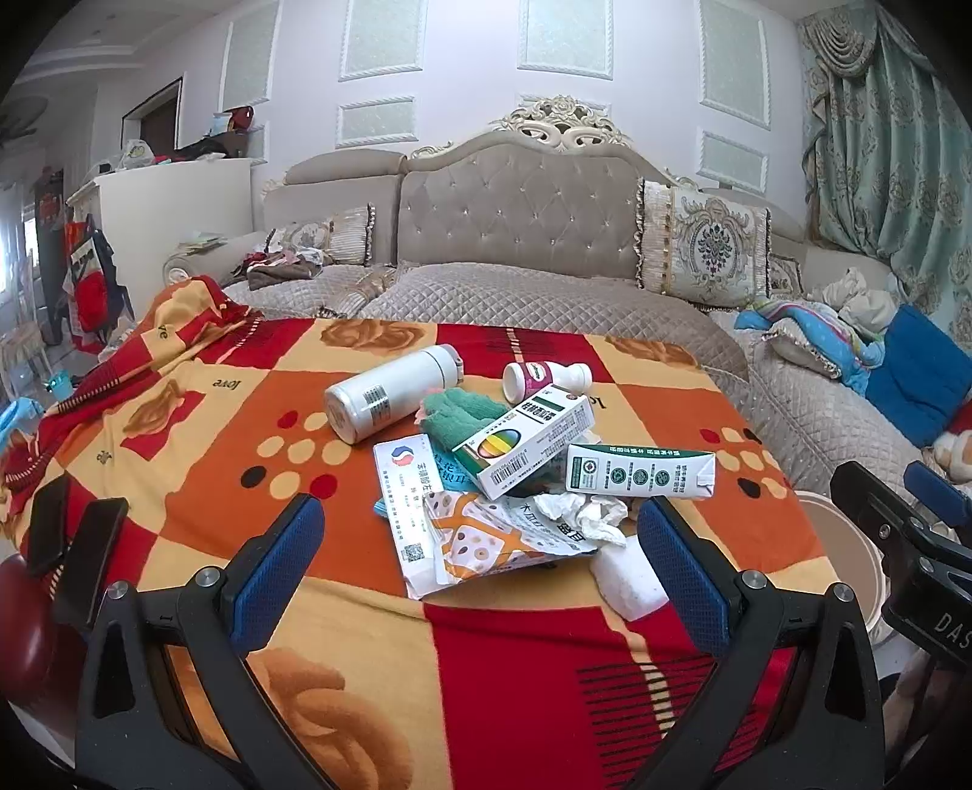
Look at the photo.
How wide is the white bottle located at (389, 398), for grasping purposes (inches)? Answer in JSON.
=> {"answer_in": 2.4}
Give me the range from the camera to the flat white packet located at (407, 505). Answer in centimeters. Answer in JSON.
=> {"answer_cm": 25.9}
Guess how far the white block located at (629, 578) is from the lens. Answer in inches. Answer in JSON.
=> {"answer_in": 8.5}
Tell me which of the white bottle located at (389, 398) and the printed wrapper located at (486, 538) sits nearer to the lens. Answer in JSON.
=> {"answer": "printed wrapper"}
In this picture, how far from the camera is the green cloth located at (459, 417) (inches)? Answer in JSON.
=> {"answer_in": 12.8}
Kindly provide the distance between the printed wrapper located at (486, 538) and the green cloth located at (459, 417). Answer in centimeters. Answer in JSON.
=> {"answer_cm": 13.9}
